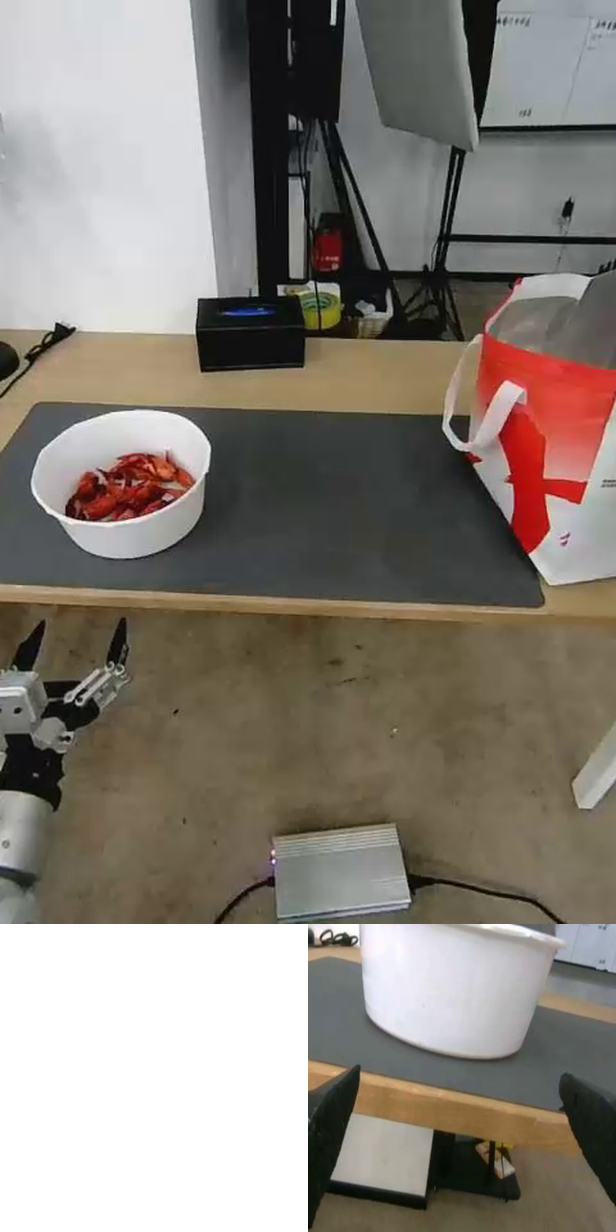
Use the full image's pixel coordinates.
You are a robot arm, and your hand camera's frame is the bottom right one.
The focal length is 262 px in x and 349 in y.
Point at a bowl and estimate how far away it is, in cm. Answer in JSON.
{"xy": [454, 984], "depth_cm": 22.2}
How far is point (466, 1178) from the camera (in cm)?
125.8
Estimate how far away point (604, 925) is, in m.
2.688
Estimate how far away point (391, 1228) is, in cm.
106.4
